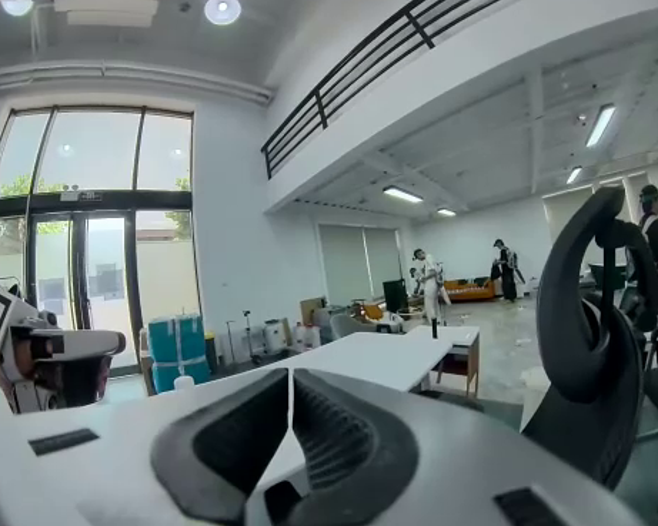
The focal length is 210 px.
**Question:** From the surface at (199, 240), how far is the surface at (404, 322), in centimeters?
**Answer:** Looks like 436.5 centimeters.

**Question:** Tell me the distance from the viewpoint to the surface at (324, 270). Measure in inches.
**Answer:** It's about 172.3 inches away.

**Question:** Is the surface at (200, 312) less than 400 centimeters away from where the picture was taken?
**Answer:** yep

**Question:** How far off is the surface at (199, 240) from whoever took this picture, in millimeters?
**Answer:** Maybe 2839 millimeters.

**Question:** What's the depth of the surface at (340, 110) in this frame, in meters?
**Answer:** Around 2.381 meters.

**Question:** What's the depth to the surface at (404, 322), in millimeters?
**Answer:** About 4646 millimeters from the camera.

